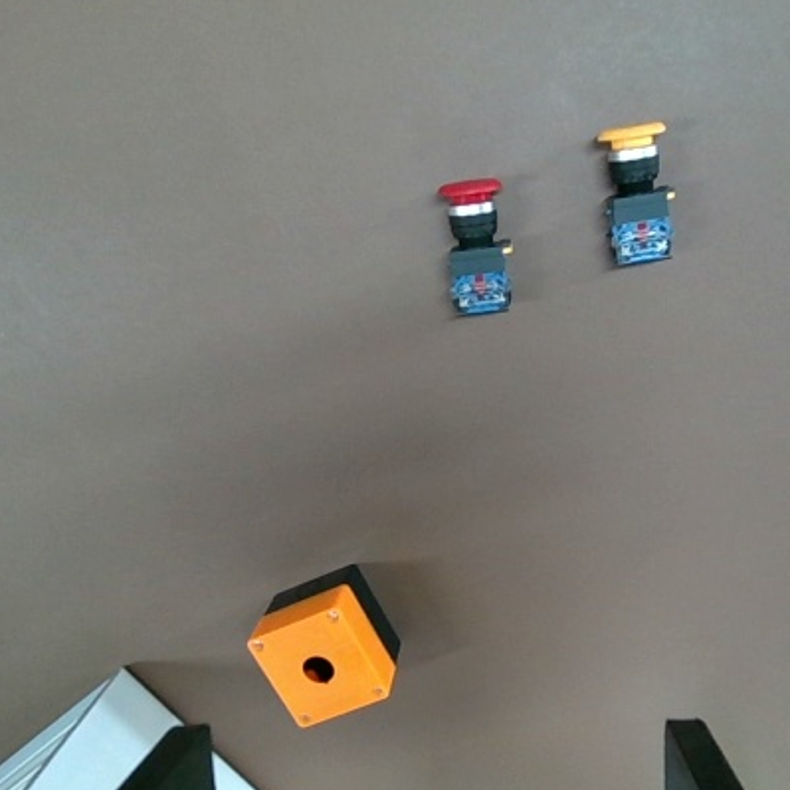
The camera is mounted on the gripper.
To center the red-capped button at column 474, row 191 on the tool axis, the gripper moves 0.2 inches to the right and 7.1 inches up.
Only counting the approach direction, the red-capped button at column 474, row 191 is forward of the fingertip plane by 11.9 inches.
